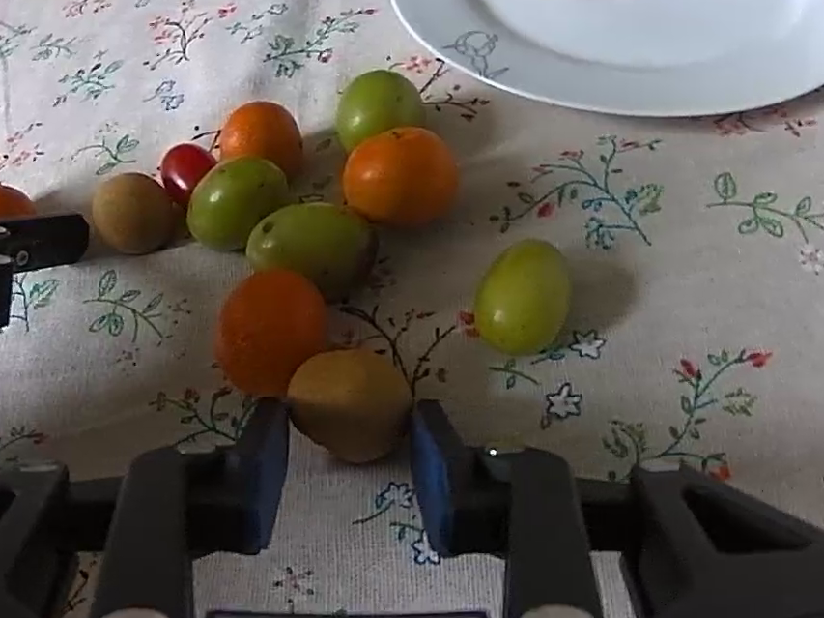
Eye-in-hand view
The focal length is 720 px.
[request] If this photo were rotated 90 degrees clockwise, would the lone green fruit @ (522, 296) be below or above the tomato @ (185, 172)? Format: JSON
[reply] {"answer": "below"}
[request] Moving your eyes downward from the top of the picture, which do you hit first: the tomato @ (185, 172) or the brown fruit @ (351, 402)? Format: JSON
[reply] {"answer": "the tomato"}
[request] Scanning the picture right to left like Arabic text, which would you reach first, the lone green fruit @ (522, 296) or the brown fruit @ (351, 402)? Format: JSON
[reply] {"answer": "the lone green fruit"}
